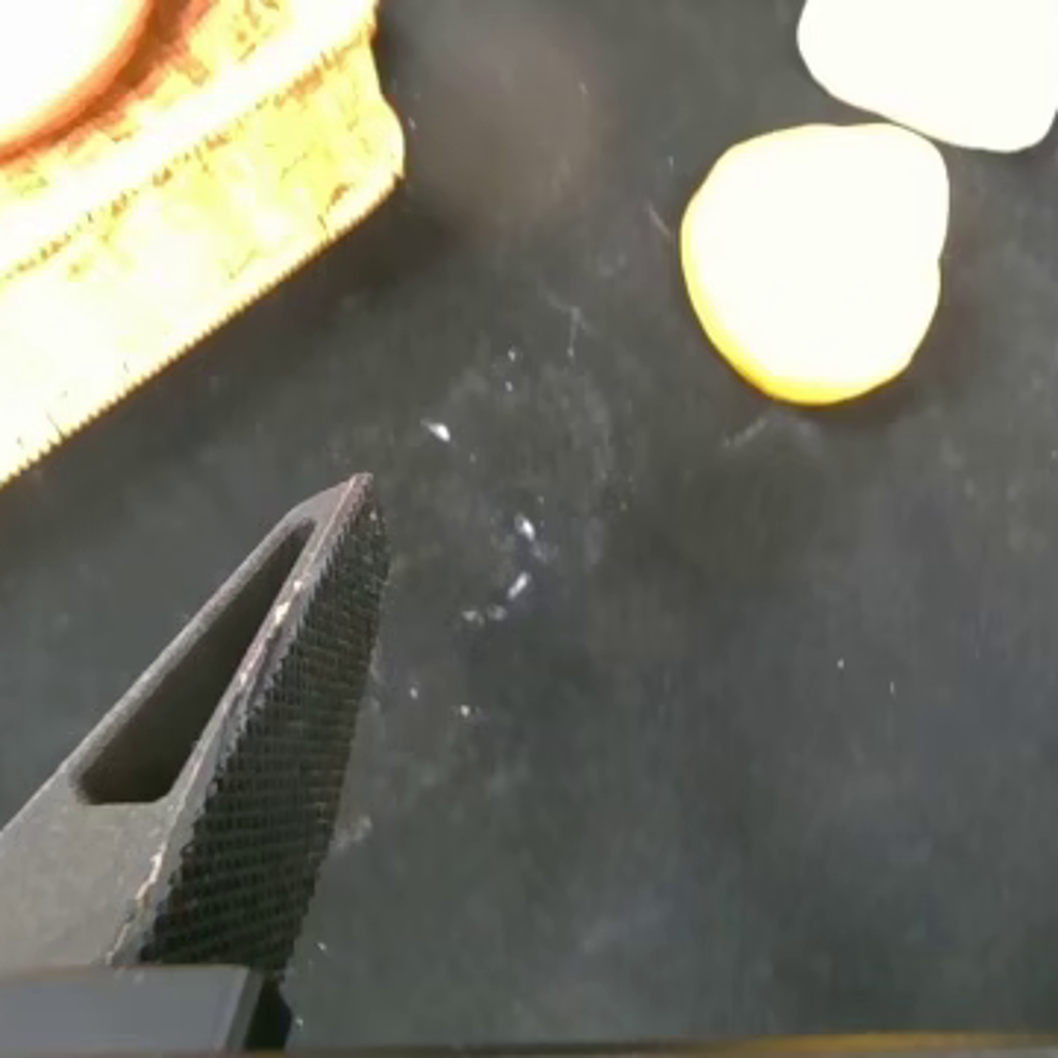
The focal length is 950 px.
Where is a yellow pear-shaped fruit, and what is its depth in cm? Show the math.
Position in the image: (812, 233)
Endpoints: (810, 127), (821, 400)
Size in the image = √((821 - 810)² + (400 - 127)²) = 273 px
Actual size ≈ 7.3 cm
Depth = focal length · actual size / size in the image = 950 · 7.3 / 273 = 25.4 cm
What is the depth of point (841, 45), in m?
0.306
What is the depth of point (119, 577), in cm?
24.2
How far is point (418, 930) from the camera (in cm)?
22.6
